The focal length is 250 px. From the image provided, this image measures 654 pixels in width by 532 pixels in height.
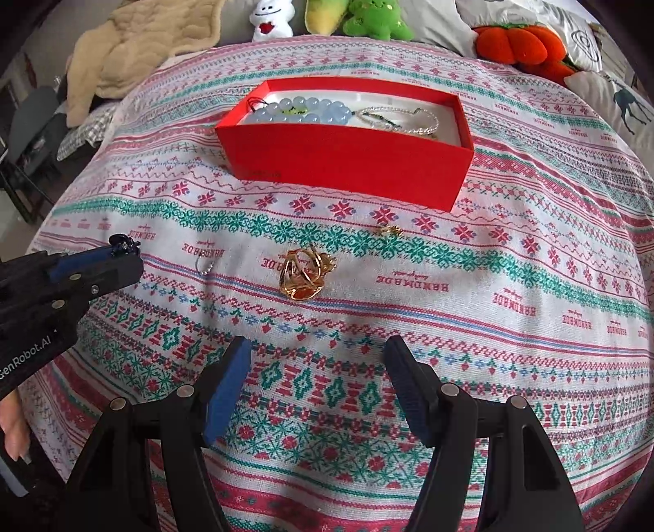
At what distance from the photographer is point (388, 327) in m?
0.132

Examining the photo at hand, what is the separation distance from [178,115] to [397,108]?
0.322 metres

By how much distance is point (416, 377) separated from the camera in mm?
79

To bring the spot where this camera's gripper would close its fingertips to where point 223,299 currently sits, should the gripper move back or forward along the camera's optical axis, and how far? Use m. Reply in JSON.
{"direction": "forward", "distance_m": 0.022}

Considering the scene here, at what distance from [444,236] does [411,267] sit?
3.7cm

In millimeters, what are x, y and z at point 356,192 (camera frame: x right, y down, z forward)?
(28, -64, 184)

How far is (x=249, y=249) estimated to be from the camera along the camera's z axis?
165 millimetres

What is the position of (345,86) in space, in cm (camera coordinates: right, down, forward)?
(2.4, -17.6, 18.4)

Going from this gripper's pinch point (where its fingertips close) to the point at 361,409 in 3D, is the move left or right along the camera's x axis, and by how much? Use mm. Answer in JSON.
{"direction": "right", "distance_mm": 19}

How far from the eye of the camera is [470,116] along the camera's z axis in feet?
0.766

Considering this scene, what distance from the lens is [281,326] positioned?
139 mm

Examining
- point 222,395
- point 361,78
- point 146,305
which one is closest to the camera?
point 222,395

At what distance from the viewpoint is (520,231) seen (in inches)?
5.81

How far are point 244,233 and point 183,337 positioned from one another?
0.082 metres

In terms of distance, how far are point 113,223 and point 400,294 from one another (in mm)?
267

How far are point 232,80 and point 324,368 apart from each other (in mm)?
474

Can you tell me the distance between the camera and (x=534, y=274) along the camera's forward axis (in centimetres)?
13.2

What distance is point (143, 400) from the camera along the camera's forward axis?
0.111 m

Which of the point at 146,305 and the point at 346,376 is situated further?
the point at 146,305

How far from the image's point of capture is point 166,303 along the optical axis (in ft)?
0.498

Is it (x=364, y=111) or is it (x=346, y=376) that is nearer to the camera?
(x=346, y=376)

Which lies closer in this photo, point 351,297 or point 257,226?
point 351,297

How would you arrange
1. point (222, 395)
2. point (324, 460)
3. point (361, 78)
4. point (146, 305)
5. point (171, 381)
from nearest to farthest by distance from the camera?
point (222, 395), point (324, 460), point (171, 381), point (146, 305), point (361, 78)

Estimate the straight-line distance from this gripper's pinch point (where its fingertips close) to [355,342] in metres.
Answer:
0.019

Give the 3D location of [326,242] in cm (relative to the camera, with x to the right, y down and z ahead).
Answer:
(0.4, -2.3, 16.4)

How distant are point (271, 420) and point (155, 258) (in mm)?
149

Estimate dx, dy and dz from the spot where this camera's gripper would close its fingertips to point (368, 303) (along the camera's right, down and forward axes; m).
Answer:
(0.026, -0.021, 0.010)
